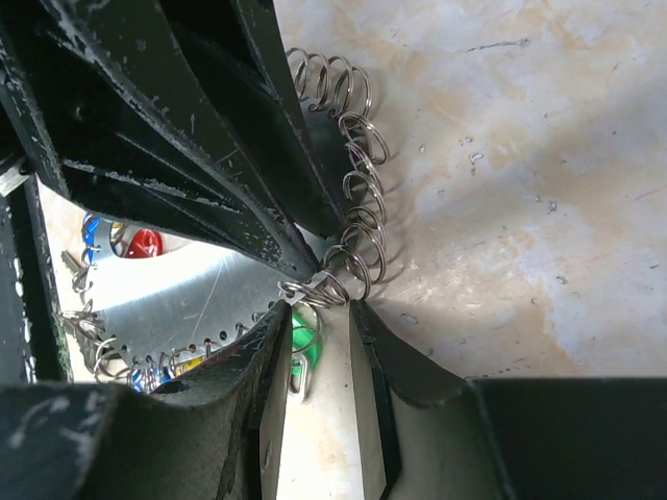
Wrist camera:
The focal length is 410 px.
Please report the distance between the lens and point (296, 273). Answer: 13.8 centimetres
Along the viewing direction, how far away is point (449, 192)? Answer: 13.8 centimetres
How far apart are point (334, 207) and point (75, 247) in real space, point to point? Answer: 20.2 centimetres
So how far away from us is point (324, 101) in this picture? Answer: 16.4 centimetres
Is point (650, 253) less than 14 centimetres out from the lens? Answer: yes
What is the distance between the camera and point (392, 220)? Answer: 14.9 centimetres
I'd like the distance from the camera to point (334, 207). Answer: 14.1 centimetres
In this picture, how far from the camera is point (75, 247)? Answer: 25.8 centimetres
